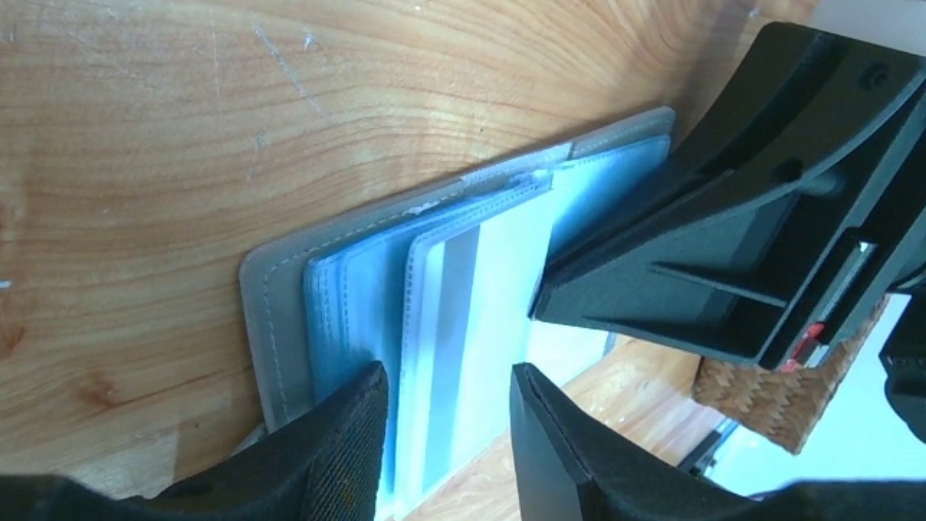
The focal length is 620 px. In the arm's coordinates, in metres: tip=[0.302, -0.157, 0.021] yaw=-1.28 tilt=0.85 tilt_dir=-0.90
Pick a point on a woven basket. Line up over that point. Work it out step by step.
Woven basket: at (771, 400)
Going straight down, the gripper lands at: (412, 349)
Offset right in the image ≈ 0.283 m
Offset up in the image ≈ -0.185 m
Image right, in the arm's axes = (cos(yaw), sin(yaw)) = (cos(-1.28), sin(-1.28)) = (0.287, -0.958)
Image up, in the arm's axes = (-sin(yaw), cos(yaw)) = (0.958, 0.287)
Move = offset right × image right + offset up × image up = 0.283 × (0.287, -0.958) + (-0.185) × (0.958, 0.287) = (-0.096, -0.324) m
New position = tip + move = (0.302, -0.157) + (-0.096, -0.324) = (0.206, -0.481) m
Length of the move = √((-0.096)² + (-0.324)²) = 0.338 m
Lined up to begin with (within 0.02 m)? 0.338 ≥ 0.02, so no
